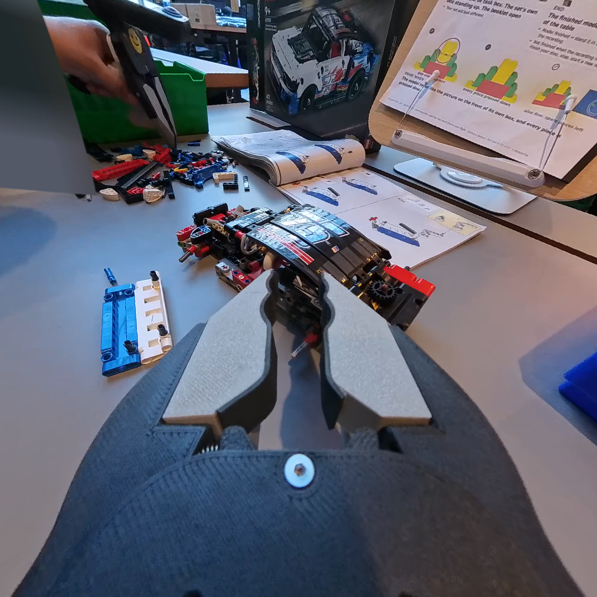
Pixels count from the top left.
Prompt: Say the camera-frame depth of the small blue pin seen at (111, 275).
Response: 23.9 cm

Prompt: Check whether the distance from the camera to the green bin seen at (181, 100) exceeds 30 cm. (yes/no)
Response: yes

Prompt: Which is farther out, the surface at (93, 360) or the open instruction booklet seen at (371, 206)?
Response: the open instruction booklet seen at (371, 206)

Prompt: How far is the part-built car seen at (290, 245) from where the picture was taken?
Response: 18.6 cm

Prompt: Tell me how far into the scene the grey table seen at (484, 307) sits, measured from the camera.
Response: 25.3 cm

